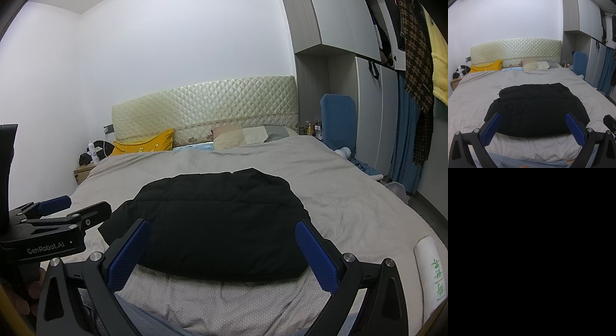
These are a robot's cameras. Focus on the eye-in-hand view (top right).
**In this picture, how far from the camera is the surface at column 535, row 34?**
I'd estimate 1339 mm.

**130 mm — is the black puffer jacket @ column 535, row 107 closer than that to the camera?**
no

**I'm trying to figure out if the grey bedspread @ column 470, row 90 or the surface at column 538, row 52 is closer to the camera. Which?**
The closer one is the grey bedspread @ column 470, row 90.

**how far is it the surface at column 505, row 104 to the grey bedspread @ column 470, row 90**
My estimate is 700 mm.

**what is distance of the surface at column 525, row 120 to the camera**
It's about 276 mm away.

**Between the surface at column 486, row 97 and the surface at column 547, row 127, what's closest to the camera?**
the surface at column 547, row 127

